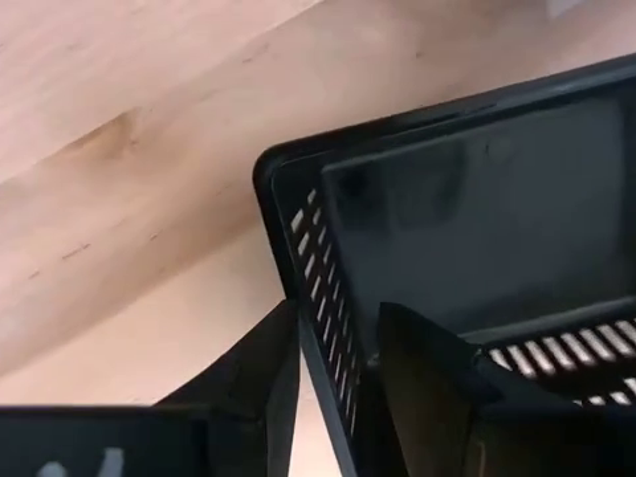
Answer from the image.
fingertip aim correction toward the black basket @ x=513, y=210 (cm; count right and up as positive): 7.2, 0.8
